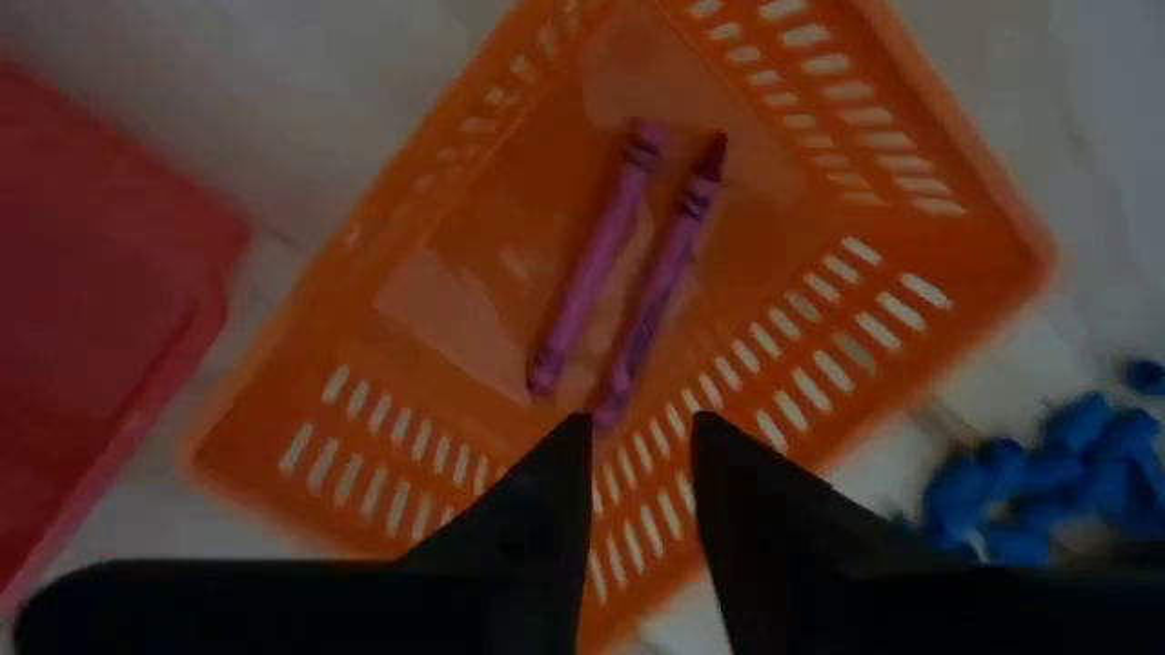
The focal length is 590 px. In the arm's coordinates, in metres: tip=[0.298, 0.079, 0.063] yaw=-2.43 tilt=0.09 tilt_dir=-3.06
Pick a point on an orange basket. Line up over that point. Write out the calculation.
Orange basket: pixel (874, 273)
Going straight down, the gripper lands at: (609, 302)
Offset right in the picture ≈ 0.064 m
Offset up in the picture ≈ 0.015 m
Picture right, in the arm's axes = (cos(yaw), sin(yaw)) = (cos(-2.43), sin(-2.43)) = (-0.757, -0.653)
Picture up, in the arm's axes = (-sin(yaw), cos(yaw)) = (0.653, -0.757)
Move = offset right × picture right + offset up × picture up = 0.064 × (-0.757, -0.653) + 0.015 × (0.653, -0.757) = (-0.039, -0.053) m
Goal = tip + move = (0.298, 0.079) + (-0.039, -0.053) = (0.259, 0.026) m
Distance to move = √((-0.039)² + (-0.053)²) = 0.066 m
Lined up already (within 0.02 m)? 0.066 ≥ 0.02, so no
